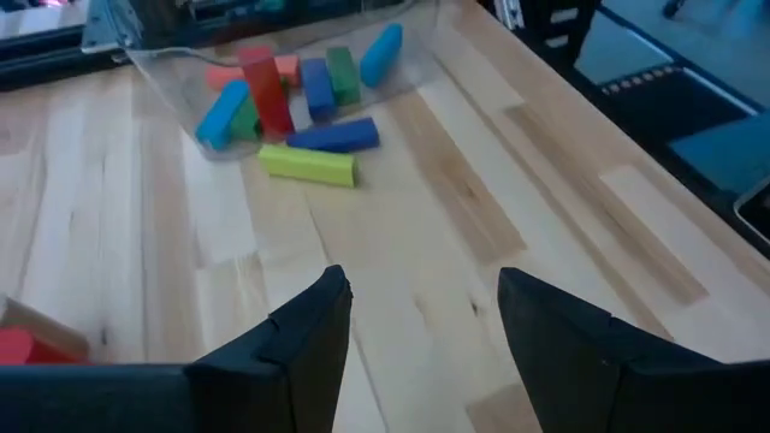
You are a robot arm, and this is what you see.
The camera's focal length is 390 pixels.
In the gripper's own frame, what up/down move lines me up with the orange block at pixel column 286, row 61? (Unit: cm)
up by 7.2 cm
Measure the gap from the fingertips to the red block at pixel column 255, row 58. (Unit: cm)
25.1 cm
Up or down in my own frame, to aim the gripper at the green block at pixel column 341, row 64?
up
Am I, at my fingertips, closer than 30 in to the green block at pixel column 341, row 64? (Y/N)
Y
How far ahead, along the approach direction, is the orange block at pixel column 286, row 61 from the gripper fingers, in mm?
318 mm
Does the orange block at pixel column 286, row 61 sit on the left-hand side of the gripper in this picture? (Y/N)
Y
